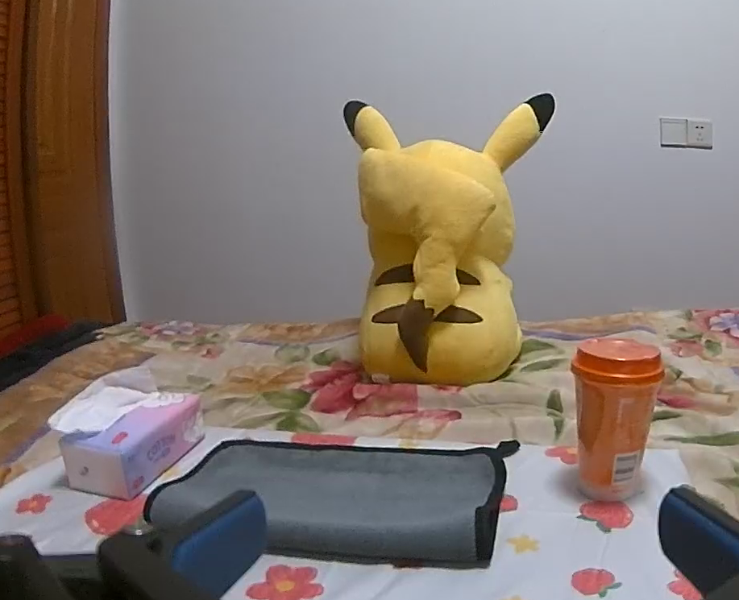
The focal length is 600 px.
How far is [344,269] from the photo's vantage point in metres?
1.999

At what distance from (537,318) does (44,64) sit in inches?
74.97

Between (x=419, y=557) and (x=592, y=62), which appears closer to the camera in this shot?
(x=419, y=557)

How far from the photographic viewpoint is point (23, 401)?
2.672 ft

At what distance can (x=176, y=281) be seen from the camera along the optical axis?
216.7 centimetres

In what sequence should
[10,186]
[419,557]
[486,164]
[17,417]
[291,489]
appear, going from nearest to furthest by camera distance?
[419,557] < [291,489] < [17,417] < [486,164] < [10,186]

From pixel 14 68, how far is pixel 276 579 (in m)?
1.109

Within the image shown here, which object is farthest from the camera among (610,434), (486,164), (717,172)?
(717,172)

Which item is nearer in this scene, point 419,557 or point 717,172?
point 419,557

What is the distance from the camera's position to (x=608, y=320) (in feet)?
3.546

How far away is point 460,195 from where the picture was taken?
0.813 metres

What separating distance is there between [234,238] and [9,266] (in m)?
1.074

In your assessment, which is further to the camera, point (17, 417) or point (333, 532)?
point (17, 417)

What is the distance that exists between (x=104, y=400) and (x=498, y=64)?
1565mm

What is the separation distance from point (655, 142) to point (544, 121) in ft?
3.126

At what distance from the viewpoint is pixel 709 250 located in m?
1.684

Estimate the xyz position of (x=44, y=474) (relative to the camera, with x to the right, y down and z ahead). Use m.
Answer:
(-0.386, 0.189, 0.600)

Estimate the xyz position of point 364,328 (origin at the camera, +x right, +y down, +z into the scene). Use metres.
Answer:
(-0.007, 0.042, 0.902)

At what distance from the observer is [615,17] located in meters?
1.615

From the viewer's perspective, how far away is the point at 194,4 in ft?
6.327

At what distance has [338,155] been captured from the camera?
1924 mm

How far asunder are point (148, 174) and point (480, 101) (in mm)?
1221

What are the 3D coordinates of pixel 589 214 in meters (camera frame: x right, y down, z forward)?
(0.678, -0.277, 1.766)
